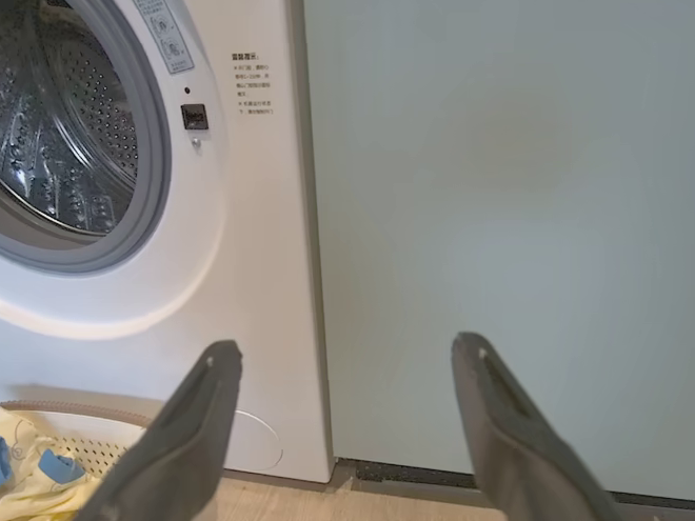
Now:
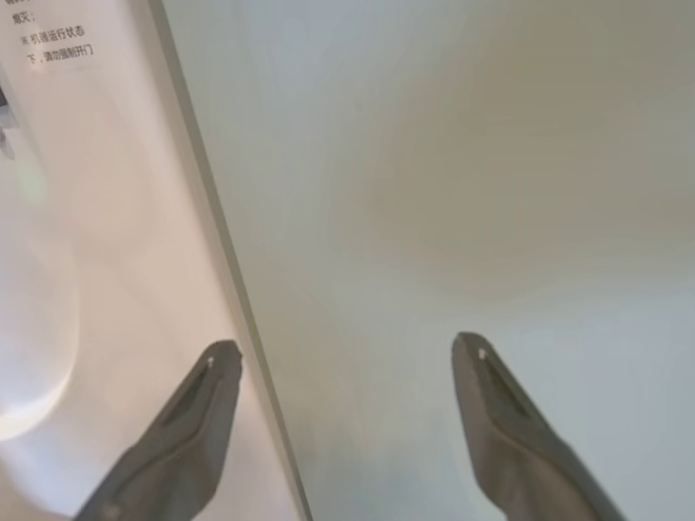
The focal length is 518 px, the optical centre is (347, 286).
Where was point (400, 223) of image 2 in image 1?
[401, 203]
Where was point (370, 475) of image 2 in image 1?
[368, 354]
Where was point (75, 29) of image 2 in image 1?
[266, 102]
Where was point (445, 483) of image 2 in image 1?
[411, 359]
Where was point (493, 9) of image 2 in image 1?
[447, 117]
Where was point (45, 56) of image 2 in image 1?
[248, 111]
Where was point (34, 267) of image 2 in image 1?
[190, 218]
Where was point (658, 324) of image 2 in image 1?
[516, 260]
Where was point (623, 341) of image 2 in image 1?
[501, 269]
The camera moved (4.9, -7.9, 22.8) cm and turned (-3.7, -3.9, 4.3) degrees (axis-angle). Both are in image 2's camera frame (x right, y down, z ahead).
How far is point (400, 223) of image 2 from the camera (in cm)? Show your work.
Same point in image 1: (401, 203)
Lens distortion: small
Corrected for the turn = (401, 203) rotated by (3.7, 3.9, -4.3) degrees = (430, 162)
Disparity in y = 162 - 223 = -61 px
Pixels from centre = 162 - 286 = -124 px
Depth = (focal length * move down - pixels from centre * move ahead) / disparity = (518 * (-7.9) - (-124) * 22.8) / (-61) = (-4092.2 - (-2827.2)) / (-61) = -1265 / (-61) = 20.7 cm
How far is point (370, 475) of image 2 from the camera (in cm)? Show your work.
Same point in image 1: (368, 354)
Lens distortion: small
Corrected for the turn = (368, 354) rotated by (3.7, 3.9, -4.3) degrees = (407, 317)
Disparity in y = 317 - 475 = -158 px
Pixels from centre = 317 - 286 = 31 px
Depth = (focal length * move down - pixels from centre * move ahead) / disparity = (518 * (-7.9) - 31 * 22.8) / (-158) = (-4092.2 - 706.8) / (-158) = -4799 / (-158) = 30.4 cm
